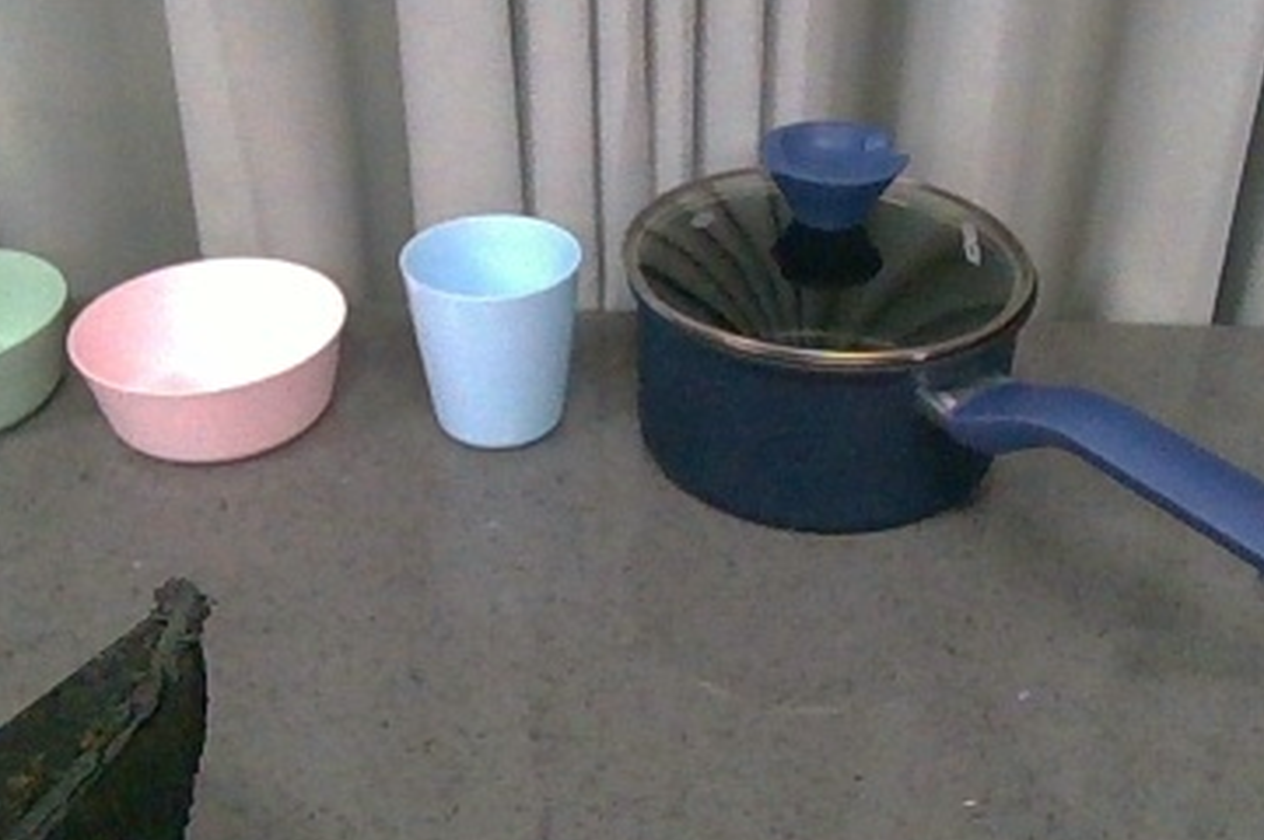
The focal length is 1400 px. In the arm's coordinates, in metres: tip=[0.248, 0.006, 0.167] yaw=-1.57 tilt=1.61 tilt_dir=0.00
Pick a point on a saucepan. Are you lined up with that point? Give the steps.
Saucepan: pixel (852, 355)
Where the gripper would land, going straight down: below the picture
Gap right in the picture ≈ 0.059 m
Gap up in the picture ≈ 0.368 m
Picture right, in the arm's axes = (cos(yaw), sin(yaw)) = (cos(-1.57), sin(-1.57)) = (0.001, -1.000)
Picture up, in the arm's axes = (-sin(yaw), cos(yaw)) = (1.000, 0.001)
Move = gap right × picture right + gap up × picture up = 0.059 × (0.001, -1.000) + 0.368 × (1.000, 0.001) = (0.368, -0.059) m
Goal = tip + move = (0.248, 0.006) + (0.368, -0.059) = (0.616, -0.053) m
Length of the move = √(0.368² + (-0.059)²) = 0.373 m
Lined up (within 0.02 m)? 0.373 ≥ 0.02, so no
